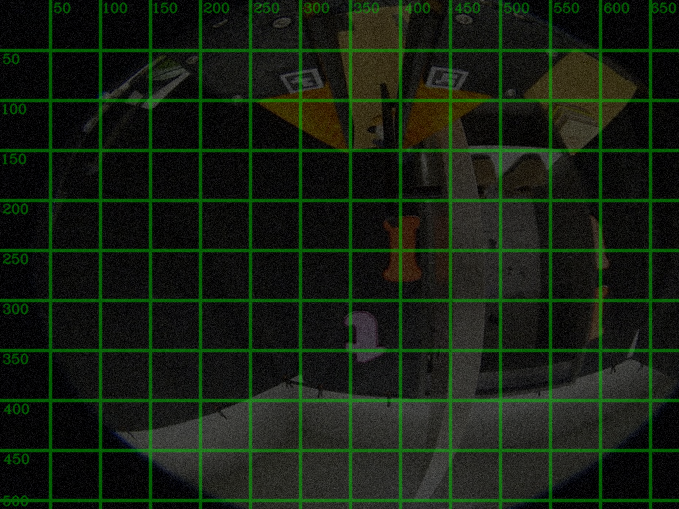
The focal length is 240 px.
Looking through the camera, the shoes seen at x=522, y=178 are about 37 cm away.
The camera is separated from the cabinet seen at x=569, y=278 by 34 cm.
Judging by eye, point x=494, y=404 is 75 cm from the camera.
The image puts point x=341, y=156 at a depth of 105 cm.
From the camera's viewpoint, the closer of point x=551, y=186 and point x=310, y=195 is point x=551, y=186.
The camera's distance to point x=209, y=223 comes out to 77 cm.
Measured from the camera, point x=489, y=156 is 40 cm away.
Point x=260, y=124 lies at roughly 91 cm from the camera.
